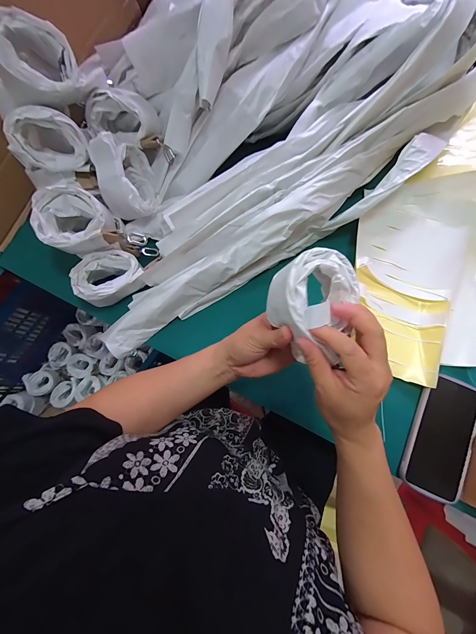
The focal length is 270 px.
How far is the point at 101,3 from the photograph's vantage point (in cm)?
53.8

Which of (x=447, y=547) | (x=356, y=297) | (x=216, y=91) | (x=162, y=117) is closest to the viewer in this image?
(x=356, y=297)

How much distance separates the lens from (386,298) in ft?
1.474

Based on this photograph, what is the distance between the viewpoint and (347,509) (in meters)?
0.285

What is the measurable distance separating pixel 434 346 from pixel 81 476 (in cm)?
47.3

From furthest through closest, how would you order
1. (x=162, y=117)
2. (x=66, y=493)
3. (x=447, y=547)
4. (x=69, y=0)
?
(x=447, y=547)
(x=69, y=0)
(x=162, y=117)
(x=66, y=493)

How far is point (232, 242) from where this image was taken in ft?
1.379

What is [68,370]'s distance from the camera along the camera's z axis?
3.606ft

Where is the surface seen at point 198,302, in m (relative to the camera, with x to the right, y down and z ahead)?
(-0.066, -0.025, 0.452)

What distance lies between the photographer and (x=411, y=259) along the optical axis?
459 mm

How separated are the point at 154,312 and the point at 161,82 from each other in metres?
0.373

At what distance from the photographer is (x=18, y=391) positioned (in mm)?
1085

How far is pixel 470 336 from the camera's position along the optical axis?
0.434m

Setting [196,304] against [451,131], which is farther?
[451,131]

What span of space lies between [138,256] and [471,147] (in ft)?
2.098

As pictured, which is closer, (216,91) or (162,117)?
(216,91)

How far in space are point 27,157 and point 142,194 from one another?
161 millimetres

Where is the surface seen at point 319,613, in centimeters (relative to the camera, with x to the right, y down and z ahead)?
(5.7, 21.0, 19.1)

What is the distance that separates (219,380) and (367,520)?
210mm

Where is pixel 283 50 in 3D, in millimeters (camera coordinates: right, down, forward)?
(73, -426, 431)

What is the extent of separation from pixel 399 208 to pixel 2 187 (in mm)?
714

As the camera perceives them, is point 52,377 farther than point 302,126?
Yes

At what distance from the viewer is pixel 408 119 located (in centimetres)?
43.0
